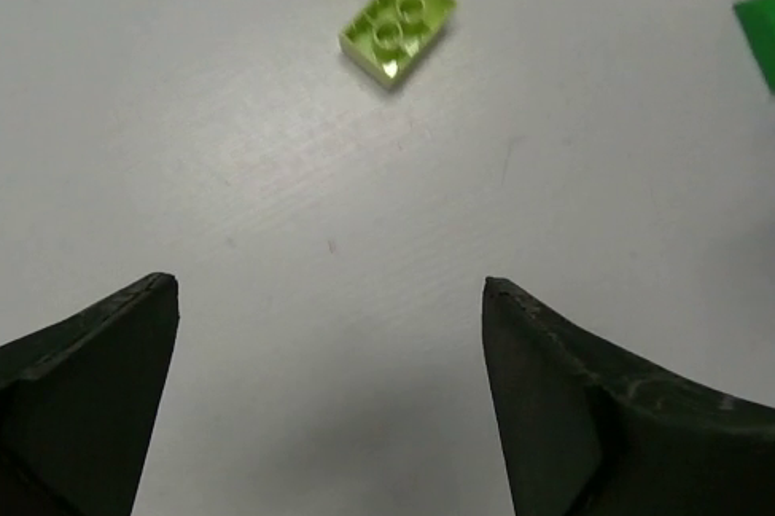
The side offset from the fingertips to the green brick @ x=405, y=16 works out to thirty millimetres right.
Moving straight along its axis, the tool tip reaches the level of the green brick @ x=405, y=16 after one hundred seventy-three millimetres.
